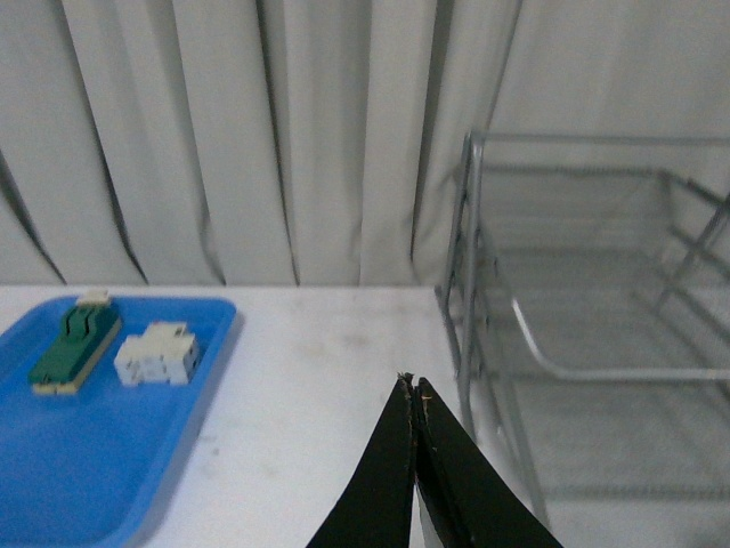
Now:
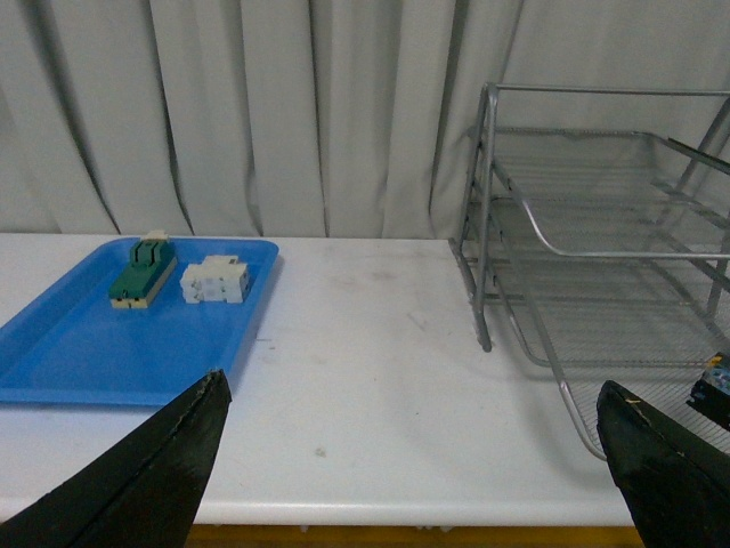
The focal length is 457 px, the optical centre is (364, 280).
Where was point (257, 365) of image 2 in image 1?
[194, 479]
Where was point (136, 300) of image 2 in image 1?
[62, 385]
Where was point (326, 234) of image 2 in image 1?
[297, 282]
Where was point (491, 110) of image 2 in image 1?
[475, 163]
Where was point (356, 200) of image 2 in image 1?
[327, 247]
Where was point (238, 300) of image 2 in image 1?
[183, 381]
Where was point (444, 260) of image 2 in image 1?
[428, 317]
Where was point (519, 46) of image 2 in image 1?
[512, 76]
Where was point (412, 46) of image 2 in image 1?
[383, 78]
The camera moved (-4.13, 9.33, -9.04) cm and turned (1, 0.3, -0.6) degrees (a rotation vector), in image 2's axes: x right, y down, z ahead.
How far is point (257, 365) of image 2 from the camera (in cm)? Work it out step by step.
Same point in image 1: (194, 479)
Lens distortion: small
Corrected for the turn = (194, 479) rotated by (-1, -0.3, 0.6) degrees = (188, 487)
Disparity in y = 487 - 365 = 122 px
Pixels from centre = 487 - 280 = 207 px
Depth = (focal length * move down - pixels from centre * move ahead) / disparity = (457 * 9.33 - 207 * (-9.04)) / 122 = (4263.81 - (-1871.28)) / 122 = 6135.09 / 122 = 50.3 cm
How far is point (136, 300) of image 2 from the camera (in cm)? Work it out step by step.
Same point in image 1: (62, 385)
Lens distortion: small
Corrected for the turn = (62, 385) rotated by (-1, -0.3, 0.6) degrees = (56, 391)
Disparity in y = 391 - 300 = 91 px
Pixels from centre = 391 - 280 = 111 px
Depth = (focal length * move down - pixels from centre * move ahead) / disparity = (457 * 9.33 - 111 * (-9.04)) / 91 = (4263.81 - (-1003.44)) / 91 = 5267.25 / 91 = 57.9 cm
